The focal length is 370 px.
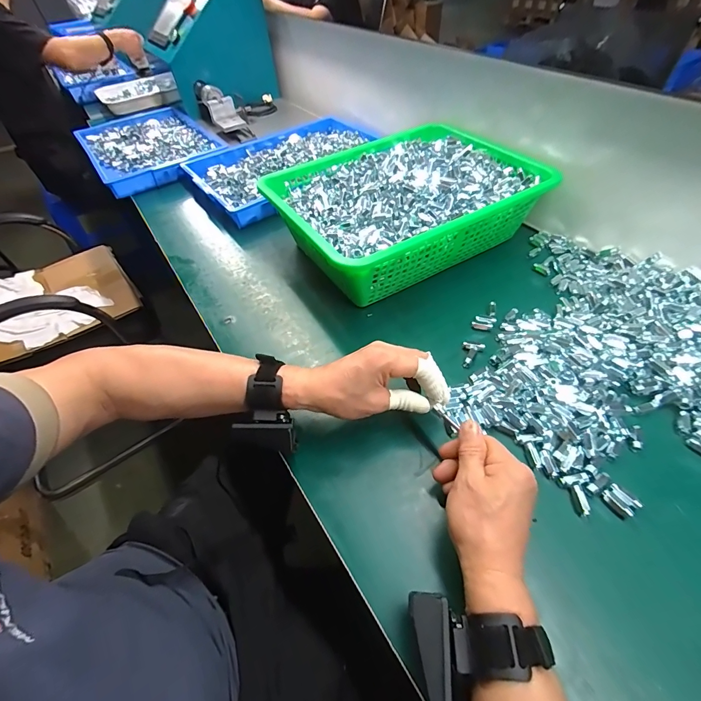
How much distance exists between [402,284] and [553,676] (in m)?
0.441

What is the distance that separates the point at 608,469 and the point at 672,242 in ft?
1.117

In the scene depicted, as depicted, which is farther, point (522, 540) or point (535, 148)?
point (535, 148)

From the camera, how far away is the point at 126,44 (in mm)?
1336

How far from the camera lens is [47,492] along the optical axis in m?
1.156

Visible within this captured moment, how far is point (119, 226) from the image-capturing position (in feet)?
5.445

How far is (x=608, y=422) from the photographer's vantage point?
40.3 centimetres

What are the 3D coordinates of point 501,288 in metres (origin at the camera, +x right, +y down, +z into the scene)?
(0.225, -0.092, 0.554)

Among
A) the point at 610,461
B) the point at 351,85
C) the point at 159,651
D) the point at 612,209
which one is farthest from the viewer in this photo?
the point at 351,85

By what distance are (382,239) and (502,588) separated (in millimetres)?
423

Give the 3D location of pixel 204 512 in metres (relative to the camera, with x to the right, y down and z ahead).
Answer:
(-0.215, 0.239, 0.548)

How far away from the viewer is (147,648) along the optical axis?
30.3 centimetres

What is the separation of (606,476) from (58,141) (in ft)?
5.666

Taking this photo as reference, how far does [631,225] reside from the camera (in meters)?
0.537

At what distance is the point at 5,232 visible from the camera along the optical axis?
2027 mm

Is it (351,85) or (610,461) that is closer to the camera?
(610,461)

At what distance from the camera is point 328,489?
391 mm

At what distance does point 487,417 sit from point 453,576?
16.4cm

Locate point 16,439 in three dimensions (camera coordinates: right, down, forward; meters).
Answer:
(-0.242, 0.064, 0.269)

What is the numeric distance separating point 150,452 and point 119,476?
0.111m

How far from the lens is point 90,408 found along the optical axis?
35.0 centimetres

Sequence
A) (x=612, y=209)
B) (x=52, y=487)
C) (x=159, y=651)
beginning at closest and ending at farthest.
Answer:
(x=159, y=651) < (x=612, y=209) < (x=52, y=487)

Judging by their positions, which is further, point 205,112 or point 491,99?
point 205,112
